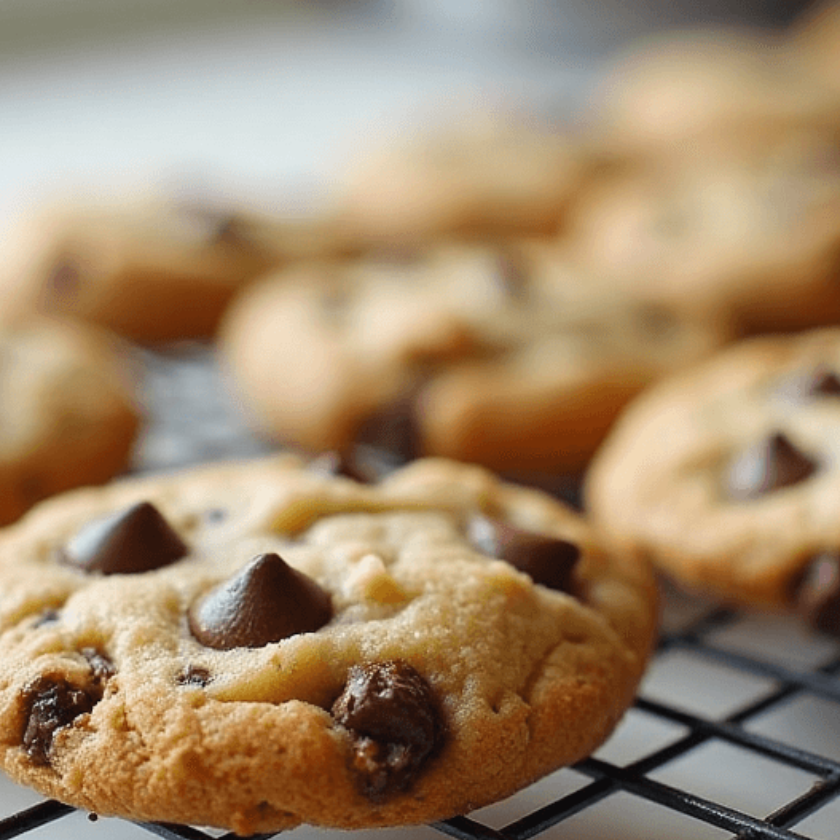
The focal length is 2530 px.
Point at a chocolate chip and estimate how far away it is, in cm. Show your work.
Pixel: (260, 606)
Edge pixels: (190, 624), (325, 592)
Size in pixels = sqrt((325 - 190)**2 + (624 - 592)**2) = 139 px
True size ~ 1.2 cm
Distance from the camera = focal length * true size / size in pixels = 2530 * 1.2 / 139 = 21.8 cm
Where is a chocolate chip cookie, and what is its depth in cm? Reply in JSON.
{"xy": [289, 641], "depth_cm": 21.6}
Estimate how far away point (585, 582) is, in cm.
24.0
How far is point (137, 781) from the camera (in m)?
0.210
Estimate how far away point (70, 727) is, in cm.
21.4
